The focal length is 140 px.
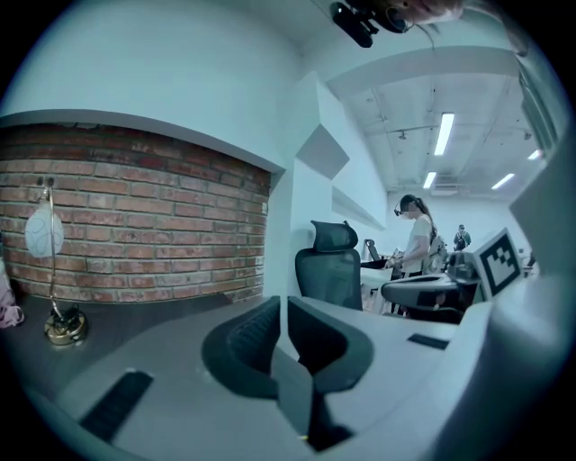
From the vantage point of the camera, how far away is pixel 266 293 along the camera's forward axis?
74.6cm

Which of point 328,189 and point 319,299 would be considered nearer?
point 319,299

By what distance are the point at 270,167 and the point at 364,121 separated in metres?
2.44

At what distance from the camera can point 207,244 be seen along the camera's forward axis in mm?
551

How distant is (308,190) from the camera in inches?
29.14

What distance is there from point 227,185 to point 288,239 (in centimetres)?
39.6

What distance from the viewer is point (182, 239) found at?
474mm

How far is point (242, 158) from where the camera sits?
1.925ft

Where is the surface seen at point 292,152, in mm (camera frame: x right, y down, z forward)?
(33, -409, 661)

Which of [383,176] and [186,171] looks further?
[383,176]

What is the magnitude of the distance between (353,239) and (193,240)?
824 mm

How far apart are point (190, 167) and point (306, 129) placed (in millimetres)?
580

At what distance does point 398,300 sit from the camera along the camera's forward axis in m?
0.14

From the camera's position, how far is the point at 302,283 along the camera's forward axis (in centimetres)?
54.0

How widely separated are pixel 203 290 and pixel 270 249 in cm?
39.3

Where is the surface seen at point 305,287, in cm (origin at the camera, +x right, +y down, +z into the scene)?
(7.9, 24.4, 54.1)

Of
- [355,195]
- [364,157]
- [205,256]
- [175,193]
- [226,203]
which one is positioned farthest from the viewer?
[364,157]

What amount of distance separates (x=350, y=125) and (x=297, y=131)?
1582 mm

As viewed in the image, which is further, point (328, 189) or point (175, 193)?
point (328, 189)

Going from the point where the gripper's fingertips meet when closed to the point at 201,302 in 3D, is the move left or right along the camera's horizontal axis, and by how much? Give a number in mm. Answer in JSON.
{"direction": "left", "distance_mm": 361}

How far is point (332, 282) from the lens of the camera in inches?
25.06

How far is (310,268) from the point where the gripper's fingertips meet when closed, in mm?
496

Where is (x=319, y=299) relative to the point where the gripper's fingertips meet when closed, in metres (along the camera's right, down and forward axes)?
(0.138, 0.261, 0.455)

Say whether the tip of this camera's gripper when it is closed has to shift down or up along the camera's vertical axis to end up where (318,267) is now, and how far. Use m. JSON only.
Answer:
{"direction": "down", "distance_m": 0.123}

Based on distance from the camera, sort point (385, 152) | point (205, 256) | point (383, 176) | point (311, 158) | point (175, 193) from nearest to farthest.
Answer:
point (175, 193) → point (205, 256) → point (311, 158) → point (385, 152) → point (383, 176)

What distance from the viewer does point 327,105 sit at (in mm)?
610

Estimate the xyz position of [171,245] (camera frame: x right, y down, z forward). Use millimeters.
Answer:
(-457, 62, 443)
